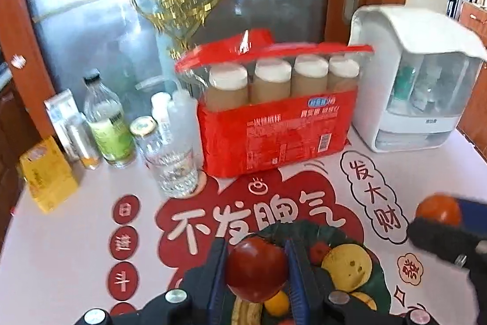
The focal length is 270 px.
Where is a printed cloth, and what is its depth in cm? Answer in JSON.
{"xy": [77, 253], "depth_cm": 37.2}
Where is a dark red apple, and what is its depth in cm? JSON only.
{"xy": [256, 268], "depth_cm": 10.5}
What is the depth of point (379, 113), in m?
0.45
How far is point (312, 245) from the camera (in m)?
0.37
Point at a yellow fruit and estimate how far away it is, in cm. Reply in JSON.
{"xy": [345, 266], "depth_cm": 29.6}
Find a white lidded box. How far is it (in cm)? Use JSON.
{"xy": [412, 86], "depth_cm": 42.0}
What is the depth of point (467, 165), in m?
0.51
